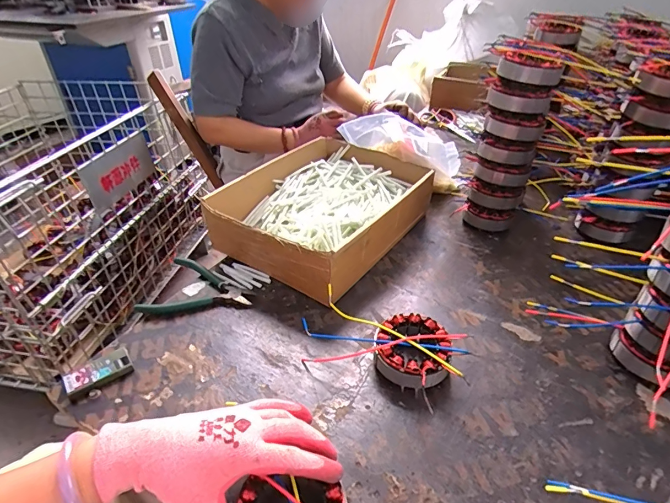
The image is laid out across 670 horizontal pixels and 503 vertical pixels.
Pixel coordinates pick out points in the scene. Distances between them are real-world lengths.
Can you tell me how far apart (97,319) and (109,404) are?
70.0 cm

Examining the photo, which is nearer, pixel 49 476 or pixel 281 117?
pixel 49 476

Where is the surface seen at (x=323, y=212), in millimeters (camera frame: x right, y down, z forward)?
(-18, -62, 643)

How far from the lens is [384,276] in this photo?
1.997 feet

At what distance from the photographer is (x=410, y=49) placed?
145.7 cm

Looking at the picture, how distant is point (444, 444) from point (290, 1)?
93.8cm

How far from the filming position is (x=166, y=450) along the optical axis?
30.2 cm

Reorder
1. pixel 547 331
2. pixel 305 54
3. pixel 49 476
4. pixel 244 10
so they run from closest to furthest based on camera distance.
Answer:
pixel 49 476 < pixel 547 331 < pixel 244 10 < pixel 305 54

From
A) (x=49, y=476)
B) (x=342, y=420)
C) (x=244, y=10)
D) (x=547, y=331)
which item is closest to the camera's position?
(x=49, y=476)

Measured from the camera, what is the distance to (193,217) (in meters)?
1.400

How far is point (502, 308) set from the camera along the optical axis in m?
0.555

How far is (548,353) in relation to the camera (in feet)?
1.620

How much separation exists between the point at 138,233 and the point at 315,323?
0.812 metres

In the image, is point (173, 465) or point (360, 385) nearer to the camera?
point (173, 465)

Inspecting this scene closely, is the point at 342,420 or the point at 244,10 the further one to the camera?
the point at 244,10

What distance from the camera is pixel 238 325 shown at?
0.525 meters

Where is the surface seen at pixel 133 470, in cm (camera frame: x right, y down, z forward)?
(-14.5, 15.7, 29.3)

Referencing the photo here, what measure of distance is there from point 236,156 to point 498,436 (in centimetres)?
88.8

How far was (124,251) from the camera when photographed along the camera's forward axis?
1.085 meters

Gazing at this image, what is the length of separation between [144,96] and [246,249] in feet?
3.230

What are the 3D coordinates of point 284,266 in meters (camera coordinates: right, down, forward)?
(-0.068, 0.020, 0.549)

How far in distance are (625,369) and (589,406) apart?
0.081 metres

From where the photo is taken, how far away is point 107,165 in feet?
3.185
